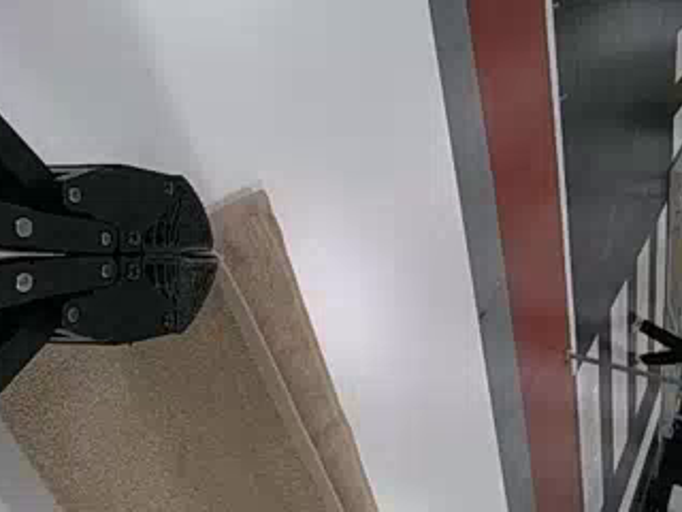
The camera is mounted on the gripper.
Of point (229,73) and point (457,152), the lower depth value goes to point (229,73).
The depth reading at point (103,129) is 0.9 feet.
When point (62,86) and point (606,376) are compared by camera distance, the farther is point (606,376).
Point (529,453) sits 9.9 feet from the camera.
